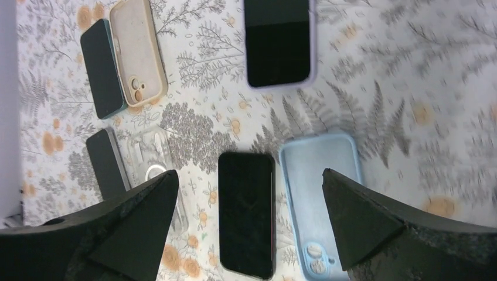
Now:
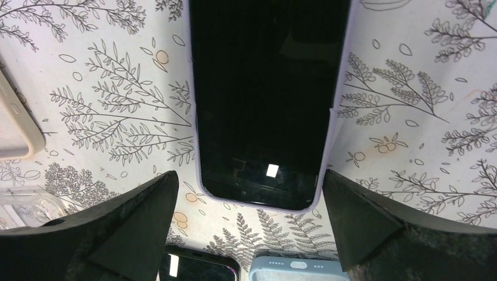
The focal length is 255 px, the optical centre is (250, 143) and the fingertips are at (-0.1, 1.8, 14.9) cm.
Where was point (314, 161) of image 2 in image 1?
[306, 46]
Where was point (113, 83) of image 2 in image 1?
[207, 42]
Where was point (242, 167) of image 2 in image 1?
[268, 62]
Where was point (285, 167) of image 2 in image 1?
[291, 55]
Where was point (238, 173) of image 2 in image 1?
[266, 66]
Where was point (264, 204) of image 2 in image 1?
[283, 83]
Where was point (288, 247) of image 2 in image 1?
[306, 131]
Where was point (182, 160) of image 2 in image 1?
[238, 78]
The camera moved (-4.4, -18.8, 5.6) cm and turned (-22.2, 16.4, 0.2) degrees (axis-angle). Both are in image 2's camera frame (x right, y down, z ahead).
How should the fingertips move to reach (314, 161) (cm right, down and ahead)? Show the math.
Same point in image 1: (306, 46)
Lens distortion: small
With the camera's turn undone = (306, 46) rotated by (22.2, -16.4, -0.2) degrees = (235, -91)
Disparity in y = -91 - 161 = -252 px
Pixels from centre = -91 - 143 = -234 px
Depth = (focal length * move down - pixels from centre * move ahead) / disparity = (255 * (-18.8) - (-234) * 5.6) / (-252) = (-4794 - (-1310.4)) / (-252) = -3483.6 / (-252) = 13.8 cm
Right of the camera = (x - centre x) * depth / focal length = (314 - 250) * 13.8 / 255 = 3.5 cm
Down from the camera = (y - centre y) * depth / focal length = (161 - 143) * 13.8 / 255 = 1.0 cm
From the fingertips = (right, down, depth) - fingertips = (3.5, 1.0, 13.8) - (-0.1, 1.8, 14.9) = (3.6, -0.8, -1.1) cm
Between the fingers? maybe
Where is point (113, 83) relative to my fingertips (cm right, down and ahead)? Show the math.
Same point in image 1: (207, 42)
Lens distortion: small
With the camera's turn undone = (207, 42) rotated by (22.2, -16.4, -0.2) degrees = (96, -126)
Disparity in y = -126 - 83 = -209 px
Pixels from centre = -126 - 143 = -269 px
Depth = (focal length * move down - pixels from centre * move ahead) / disparity = (255 * (-18.8) - (-269) * 5.6) / (-209) = (-4794 - (-1506.4)) / (-209) = -3287.6 / (-209) = 15.7 cm
Right of the camera: about -8.6 cm
Down from the camera: about -3.7 cm
From the fingertips = (right, down, depth) - fingertips = (-8.6, -3.7, 15.7) - (-0.1, 1.8, 14.9) = (-8.5, -5.5, 0.8) cm
Between the fingers? no
